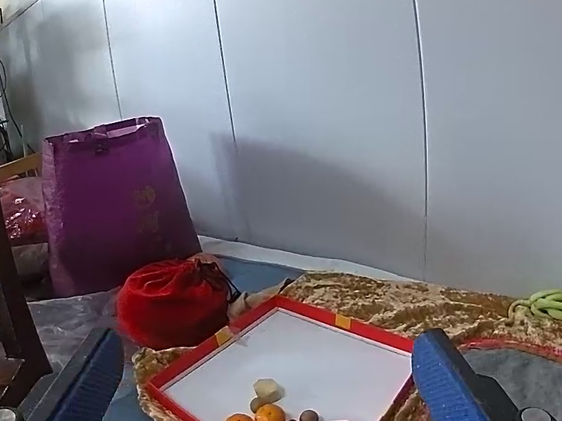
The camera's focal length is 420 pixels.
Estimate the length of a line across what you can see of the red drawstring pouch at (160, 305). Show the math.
Physical span: about 18.0 cm
Edges: (116, 311), (231, 296)
Span in the image = sqrt((231 - 116)^2 + (311 - 296)^2) = 116 px
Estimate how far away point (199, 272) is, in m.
0.643
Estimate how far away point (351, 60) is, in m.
0.641
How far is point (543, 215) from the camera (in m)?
0.534
